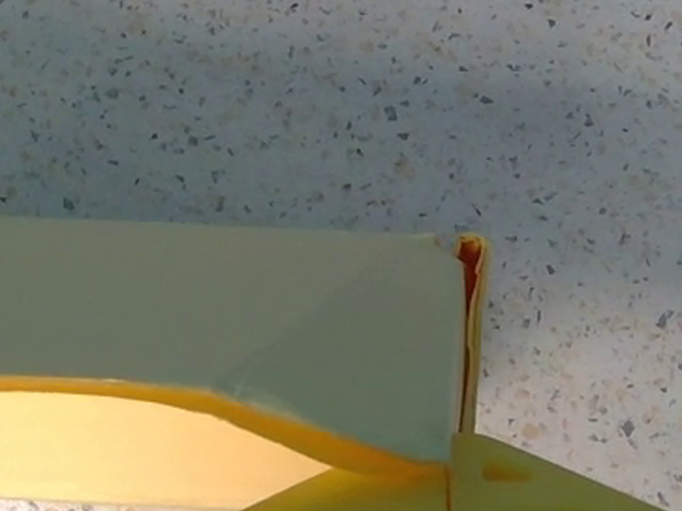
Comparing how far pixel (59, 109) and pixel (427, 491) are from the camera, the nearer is pixel (427, 491).
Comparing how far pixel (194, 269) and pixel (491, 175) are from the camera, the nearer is pixel (194, 269).
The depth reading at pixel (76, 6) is 231 mm.
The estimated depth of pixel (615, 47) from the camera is 207 mm.
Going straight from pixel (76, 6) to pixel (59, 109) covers 33 mm.
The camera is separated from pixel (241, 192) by 220 mm.
